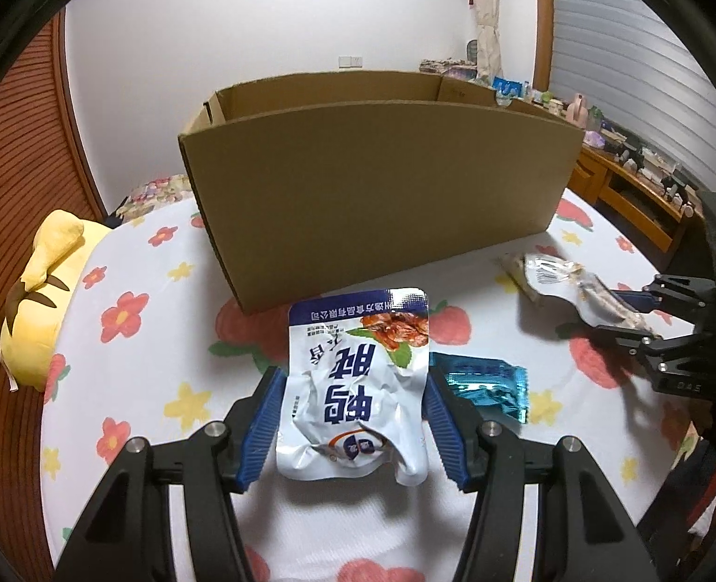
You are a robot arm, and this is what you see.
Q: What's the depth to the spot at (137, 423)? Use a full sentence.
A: From the lens, the spot at (137, 423) is about 12.1 cm away.
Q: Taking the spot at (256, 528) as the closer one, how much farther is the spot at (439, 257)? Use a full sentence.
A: The additional distance from the camera to the spot at (439, 257), beyond the spot at (256, 528), is 12.1 cm.
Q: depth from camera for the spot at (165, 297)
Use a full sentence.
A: Seen from the camera, the spot at (165, 297) lies at a depth of 19.0 cm.
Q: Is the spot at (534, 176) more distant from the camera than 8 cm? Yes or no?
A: yes
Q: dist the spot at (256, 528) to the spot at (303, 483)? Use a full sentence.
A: The spot at (303, 483) lies at a distance from the spot at (256, 528) of about 3.4 cm.
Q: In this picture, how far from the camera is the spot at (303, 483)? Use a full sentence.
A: The depth of the spot at (303, 483) is 11.1 cm.
